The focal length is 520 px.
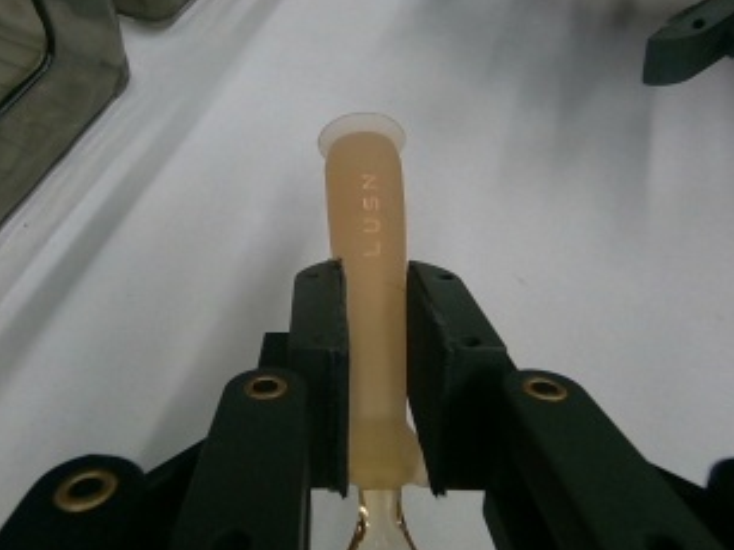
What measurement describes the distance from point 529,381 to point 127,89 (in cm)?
17.5

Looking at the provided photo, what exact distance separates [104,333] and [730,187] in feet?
0.77

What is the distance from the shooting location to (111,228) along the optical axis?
15.3 cm

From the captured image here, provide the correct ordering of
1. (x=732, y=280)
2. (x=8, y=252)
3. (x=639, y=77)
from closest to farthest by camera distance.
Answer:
(x=8, y=252) < (x=732, y=280) < (x=639, y=77)

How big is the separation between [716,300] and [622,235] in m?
0.04

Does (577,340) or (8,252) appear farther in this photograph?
(577,340)

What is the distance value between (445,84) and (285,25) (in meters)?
0.07

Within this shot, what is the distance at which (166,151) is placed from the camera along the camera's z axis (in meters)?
0.17

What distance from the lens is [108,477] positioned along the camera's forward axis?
0.06m

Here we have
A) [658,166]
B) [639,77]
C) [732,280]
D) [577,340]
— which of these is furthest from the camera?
[639,77]

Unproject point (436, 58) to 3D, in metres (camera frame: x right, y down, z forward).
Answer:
(0.029, -0.092, 0.221)

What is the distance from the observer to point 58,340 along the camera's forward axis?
0.439ft

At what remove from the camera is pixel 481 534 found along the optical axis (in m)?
0.13

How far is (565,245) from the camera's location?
0.18 m

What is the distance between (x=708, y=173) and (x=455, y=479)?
0.20 meters

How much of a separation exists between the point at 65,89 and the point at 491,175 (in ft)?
0.48

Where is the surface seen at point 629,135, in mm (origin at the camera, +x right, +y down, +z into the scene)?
(107, -57, 219)

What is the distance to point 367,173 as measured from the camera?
9.6cm

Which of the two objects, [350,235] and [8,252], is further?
[8,252]

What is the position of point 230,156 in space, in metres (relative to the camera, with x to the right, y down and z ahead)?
(-0.047, -0.041, 0.175)

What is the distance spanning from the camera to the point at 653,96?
23.4cm

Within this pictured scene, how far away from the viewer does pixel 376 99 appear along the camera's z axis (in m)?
0.20
